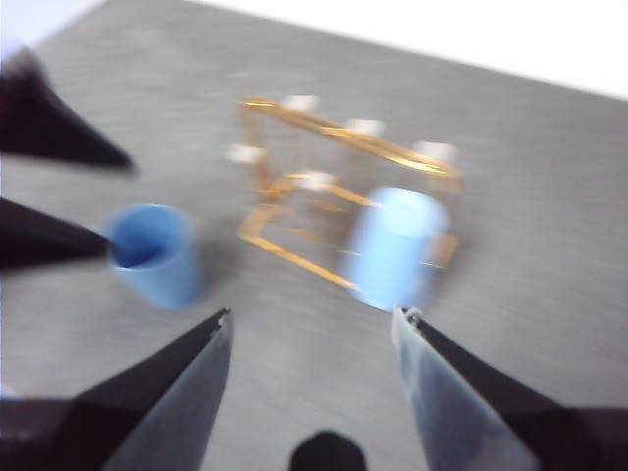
### Measure the gap from the fingertips to the rack at (293, 123). Use inches.
around 13.6 inches

